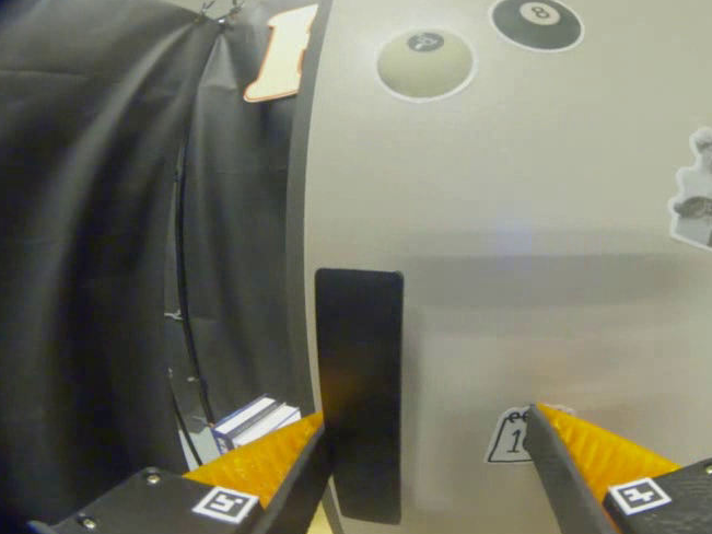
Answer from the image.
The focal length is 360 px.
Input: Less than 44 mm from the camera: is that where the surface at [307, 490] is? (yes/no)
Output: no
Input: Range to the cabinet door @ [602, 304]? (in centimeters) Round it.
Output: about 11 cm
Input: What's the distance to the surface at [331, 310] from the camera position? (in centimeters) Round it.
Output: about 11 cm
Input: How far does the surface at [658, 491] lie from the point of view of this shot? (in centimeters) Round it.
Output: about 5 cm
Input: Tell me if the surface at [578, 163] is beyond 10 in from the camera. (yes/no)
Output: no
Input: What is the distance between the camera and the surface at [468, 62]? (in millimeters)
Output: about 116 mm
